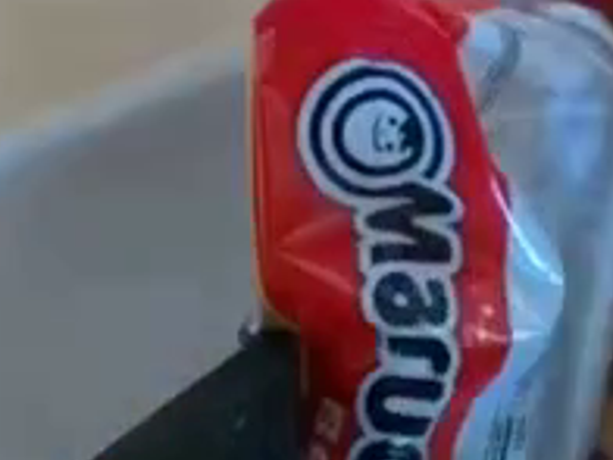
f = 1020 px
<question>depth from camera for the red noodle packet seen at x=417, y=427
Answer in a sentence.</question>
<answer>The depth is 102 mm.</answer>
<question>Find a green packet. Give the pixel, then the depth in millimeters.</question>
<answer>I can't spot any green packet.</answer>
